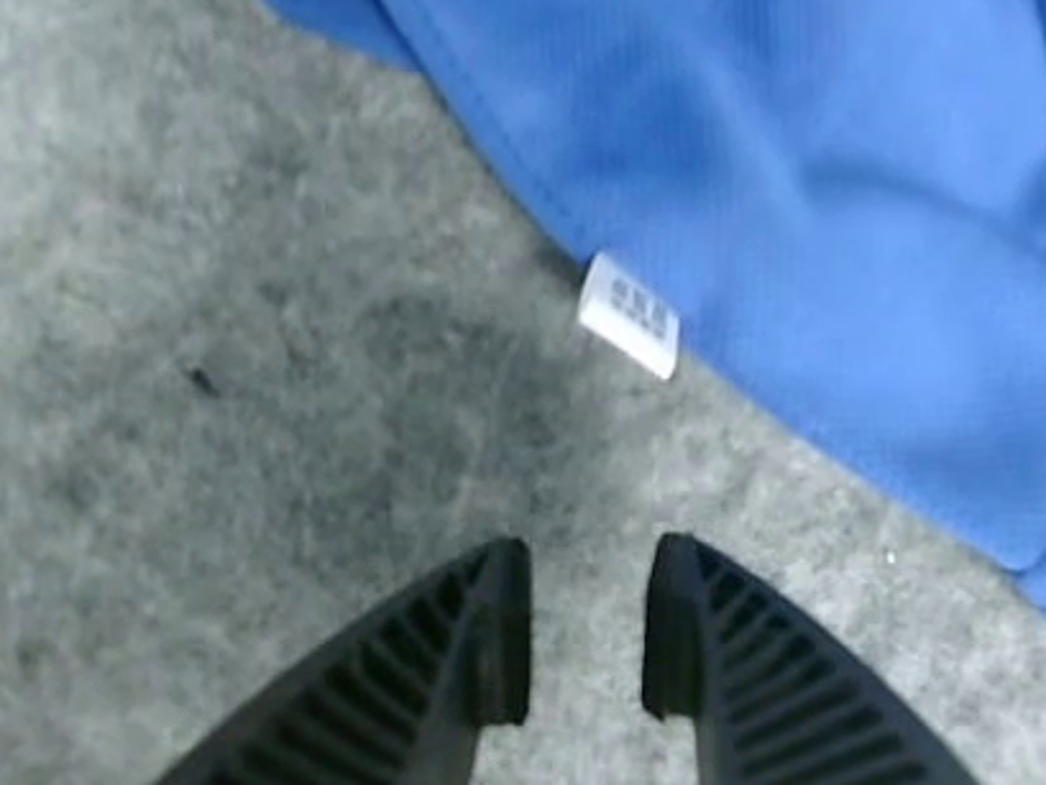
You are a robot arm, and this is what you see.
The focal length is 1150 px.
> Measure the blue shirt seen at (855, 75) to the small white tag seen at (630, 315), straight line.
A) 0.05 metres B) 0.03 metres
A) 0.05 metres
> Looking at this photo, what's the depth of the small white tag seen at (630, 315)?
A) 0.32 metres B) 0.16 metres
B) 0.16 metres
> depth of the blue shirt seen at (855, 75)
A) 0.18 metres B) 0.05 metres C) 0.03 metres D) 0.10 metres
A) 0.18 metres
